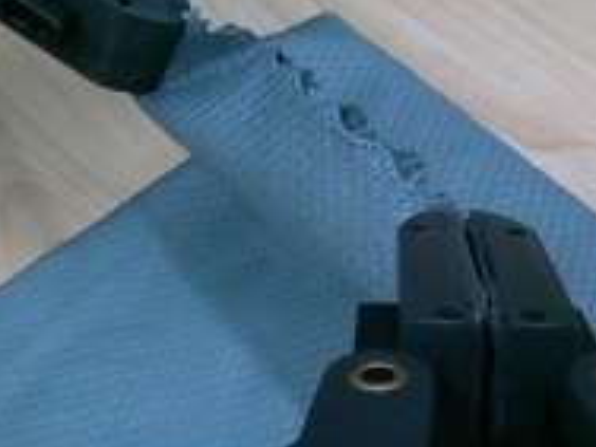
### closest to cam between the surface at <115, 137> and the surface at <366, 160>? Answer in a sentence.
Depth-wise, of the surface at <115, 137> and the surface at <366, 160>, the nearer is the surface at <366, 160>.

### Measure the straight-line distance from the surface at <71, 229> to the surface at <115, 137>. No need to be exact. Answer in a sentence.
The distance of the surface at <71, 229> from the surface at <115, 137> is about 34 mm.

### Need depth of the surface at <36, 410> from the camera. No need to be exact. Answer in a sentence.
In this image, the depth of the surface at <36, 410> is roughly 168 mm.

